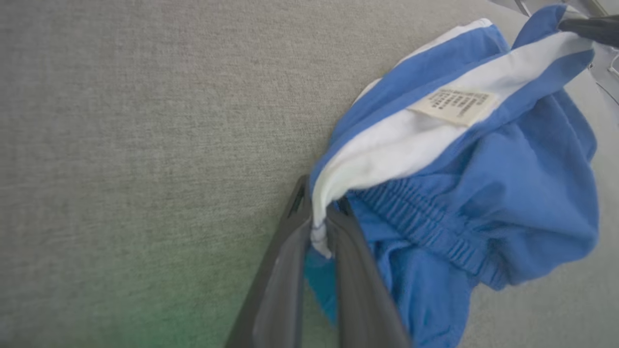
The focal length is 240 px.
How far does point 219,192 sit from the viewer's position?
99 mm

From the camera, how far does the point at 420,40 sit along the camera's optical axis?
0.19 metres

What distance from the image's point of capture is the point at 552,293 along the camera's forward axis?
0.17 m

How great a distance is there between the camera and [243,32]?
0.13 meters

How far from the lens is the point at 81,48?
3.79 inches

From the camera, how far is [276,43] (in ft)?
0.44

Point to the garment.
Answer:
(459, 194)

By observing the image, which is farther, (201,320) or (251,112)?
(251,112)

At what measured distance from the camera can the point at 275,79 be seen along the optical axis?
12.6 cm

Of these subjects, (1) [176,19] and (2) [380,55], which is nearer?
(1) [176,19]

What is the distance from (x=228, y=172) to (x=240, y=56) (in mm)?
64

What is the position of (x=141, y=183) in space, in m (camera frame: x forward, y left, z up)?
(0.090, 0.064, -0.007)

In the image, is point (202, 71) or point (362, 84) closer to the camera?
point (202, 71)

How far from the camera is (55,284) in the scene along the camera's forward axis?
2.85 inches

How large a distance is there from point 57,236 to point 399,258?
0.13 metres

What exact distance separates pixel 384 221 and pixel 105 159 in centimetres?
11.5

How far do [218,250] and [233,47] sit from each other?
101 mm

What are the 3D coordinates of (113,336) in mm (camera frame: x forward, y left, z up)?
(74, 64, -57)
